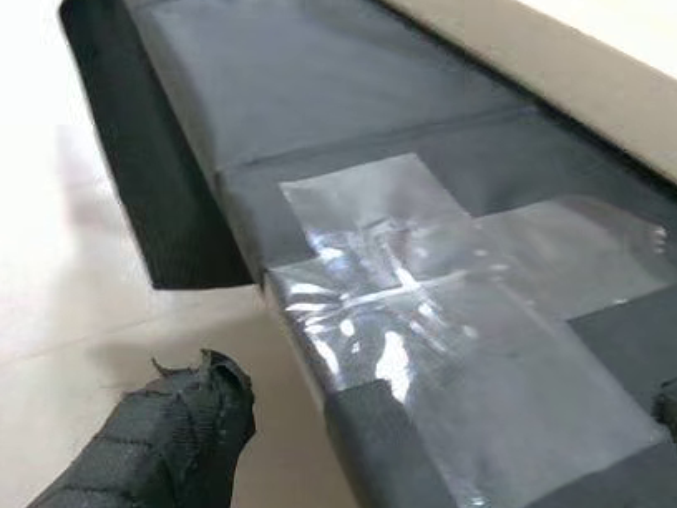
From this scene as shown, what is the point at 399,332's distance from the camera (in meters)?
0.185

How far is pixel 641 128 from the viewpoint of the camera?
24.6 centimetres

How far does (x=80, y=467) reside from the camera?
73mm

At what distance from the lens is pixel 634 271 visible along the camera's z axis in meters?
0.197

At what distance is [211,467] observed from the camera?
87 mm

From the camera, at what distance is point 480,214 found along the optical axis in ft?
0.747

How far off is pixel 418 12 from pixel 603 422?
11.25 inches

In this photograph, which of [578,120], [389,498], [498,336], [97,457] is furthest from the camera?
[578,120]

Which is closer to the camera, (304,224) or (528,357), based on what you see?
(528,357)

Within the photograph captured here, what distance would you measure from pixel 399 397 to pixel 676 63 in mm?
166

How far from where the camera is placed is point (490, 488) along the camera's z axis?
142 mm

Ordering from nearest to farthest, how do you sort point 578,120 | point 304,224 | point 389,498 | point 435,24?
point 389,498
point 304,224
point 578,120
point 435,24

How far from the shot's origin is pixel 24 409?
3.346 feet

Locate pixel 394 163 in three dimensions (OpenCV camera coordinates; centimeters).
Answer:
(2.2, -3.4, 26.0)

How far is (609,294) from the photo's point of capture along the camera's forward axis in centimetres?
18.9

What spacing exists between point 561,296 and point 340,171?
0.337ft

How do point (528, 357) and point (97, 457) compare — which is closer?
point (97, 457)

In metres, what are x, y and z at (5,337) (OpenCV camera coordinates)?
(-0.537, 0.139, 1.142)

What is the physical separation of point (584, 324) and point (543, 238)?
42 millimetres

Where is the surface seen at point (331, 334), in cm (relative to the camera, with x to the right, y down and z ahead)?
(-0.2, 2.3, 19.0)

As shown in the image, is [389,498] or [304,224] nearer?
[389,498]

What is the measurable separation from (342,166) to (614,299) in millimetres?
117

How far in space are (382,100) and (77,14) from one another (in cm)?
54.4
